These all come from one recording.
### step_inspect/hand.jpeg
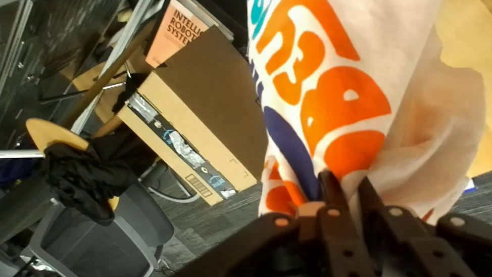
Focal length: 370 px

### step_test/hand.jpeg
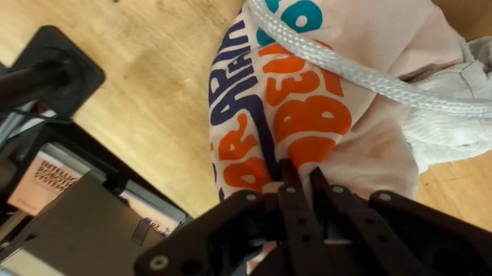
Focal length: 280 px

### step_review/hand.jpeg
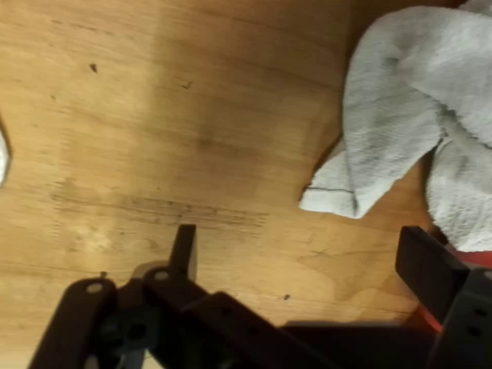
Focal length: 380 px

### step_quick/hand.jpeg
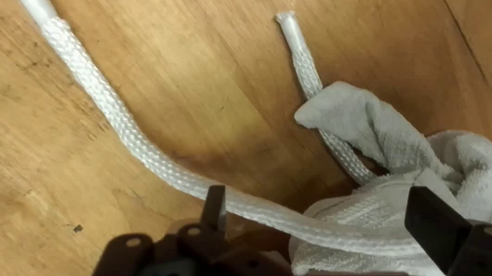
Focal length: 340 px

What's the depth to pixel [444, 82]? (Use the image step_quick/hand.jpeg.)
about 0.25m
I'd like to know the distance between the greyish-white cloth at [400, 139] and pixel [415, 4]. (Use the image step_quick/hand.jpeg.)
about 0.10m
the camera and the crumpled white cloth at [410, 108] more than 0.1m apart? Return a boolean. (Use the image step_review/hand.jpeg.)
true
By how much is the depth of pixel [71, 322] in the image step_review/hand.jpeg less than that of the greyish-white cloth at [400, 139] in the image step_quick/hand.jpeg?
0.13m
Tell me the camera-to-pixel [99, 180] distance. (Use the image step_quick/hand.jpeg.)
about 0.23m
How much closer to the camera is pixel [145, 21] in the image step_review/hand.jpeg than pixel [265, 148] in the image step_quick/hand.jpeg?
0.06m
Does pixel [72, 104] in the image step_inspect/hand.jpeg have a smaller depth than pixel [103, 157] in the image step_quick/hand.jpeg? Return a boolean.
false
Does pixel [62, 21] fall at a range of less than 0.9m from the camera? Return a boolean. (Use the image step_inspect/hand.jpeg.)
false
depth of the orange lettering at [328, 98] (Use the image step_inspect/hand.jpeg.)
about 0.16m
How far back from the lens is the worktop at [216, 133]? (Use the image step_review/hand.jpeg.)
about 0.22m
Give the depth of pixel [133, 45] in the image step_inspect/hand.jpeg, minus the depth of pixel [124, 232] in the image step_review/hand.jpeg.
1.41m
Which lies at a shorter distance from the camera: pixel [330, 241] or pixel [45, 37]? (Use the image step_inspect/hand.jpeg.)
pixel [330, 241]
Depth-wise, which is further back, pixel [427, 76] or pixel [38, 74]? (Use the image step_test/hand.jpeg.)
pixel [38, 74]
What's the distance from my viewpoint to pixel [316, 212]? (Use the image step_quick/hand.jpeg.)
about 0.21m
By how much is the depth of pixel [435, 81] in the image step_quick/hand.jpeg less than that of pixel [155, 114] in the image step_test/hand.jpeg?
0.08m
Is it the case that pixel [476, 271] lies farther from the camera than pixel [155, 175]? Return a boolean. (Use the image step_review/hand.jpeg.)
false
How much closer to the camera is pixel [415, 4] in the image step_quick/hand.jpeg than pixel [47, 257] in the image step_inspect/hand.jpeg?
1.17m
